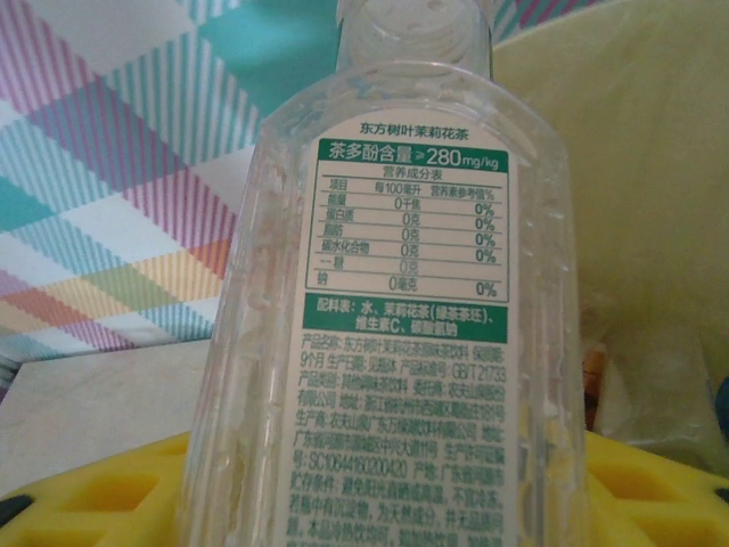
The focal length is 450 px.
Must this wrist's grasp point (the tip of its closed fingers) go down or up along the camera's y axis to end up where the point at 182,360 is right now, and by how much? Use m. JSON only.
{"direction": "down", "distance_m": 0.084}

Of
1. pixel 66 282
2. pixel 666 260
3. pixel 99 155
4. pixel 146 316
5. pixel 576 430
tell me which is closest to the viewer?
pixel 576 430

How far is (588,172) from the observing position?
0.775 feet

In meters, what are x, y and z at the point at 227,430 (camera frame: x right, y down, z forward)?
(-0.018, 0.021, 0.061)

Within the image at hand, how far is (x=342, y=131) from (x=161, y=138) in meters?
0.319

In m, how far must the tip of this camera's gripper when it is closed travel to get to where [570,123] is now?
0.193

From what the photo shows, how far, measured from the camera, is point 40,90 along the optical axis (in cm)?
31.6

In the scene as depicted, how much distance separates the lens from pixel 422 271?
0.216 feet

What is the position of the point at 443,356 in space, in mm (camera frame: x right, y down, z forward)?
(12, 11, 63)

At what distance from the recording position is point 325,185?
70mm

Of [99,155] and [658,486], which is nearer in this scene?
[658,486]

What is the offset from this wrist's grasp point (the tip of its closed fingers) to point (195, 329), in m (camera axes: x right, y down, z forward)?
(-0.231, 0.042, 0.533)

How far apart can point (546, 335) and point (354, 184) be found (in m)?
0.036

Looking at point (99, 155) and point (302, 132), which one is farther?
point (99, 155)

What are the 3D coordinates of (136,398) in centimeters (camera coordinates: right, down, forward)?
(-31.1, 17.2, 62.0)

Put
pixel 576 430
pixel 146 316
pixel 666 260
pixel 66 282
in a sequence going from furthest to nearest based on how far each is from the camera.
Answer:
pixel 146 316, pixel 66 282, pixel 666 260, pixel 576 430

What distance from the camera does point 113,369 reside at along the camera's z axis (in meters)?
0.676

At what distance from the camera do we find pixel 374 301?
65 mm

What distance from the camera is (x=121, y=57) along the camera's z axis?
0.288m

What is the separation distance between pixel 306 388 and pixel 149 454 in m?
0.033

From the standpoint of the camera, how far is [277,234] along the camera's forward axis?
69mm

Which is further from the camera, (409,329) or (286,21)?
(286,21)

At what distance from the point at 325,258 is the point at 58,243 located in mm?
521

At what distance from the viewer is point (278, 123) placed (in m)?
0.077

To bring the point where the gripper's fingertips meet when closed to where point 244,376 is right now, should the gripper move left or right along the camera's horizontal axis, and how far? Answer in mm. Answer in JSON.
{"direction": "left", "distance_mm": 18}

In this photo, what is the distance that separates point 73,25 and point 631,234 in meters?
0.358

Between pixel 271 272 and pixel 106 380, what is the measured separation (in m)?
0.724
